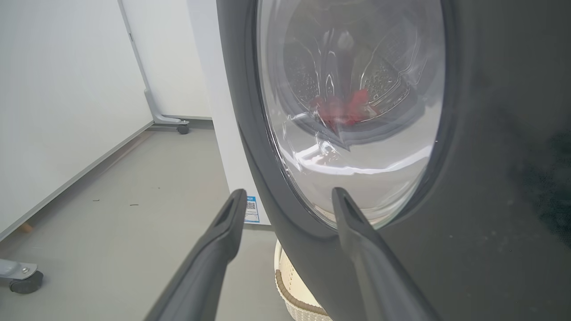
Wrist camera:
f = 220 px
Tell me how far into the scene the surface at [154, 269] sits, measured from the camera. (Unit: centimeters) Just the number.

53

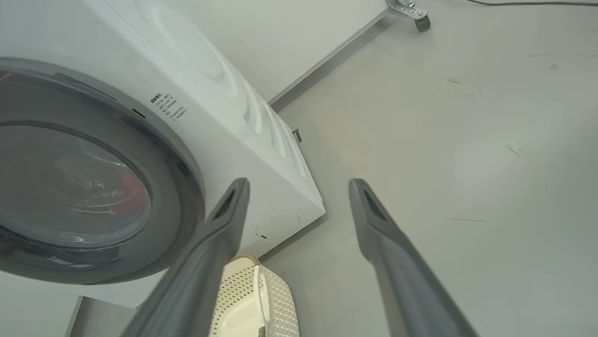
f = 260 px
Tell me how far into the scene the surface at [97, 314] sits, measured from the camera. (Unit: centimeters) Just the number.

102

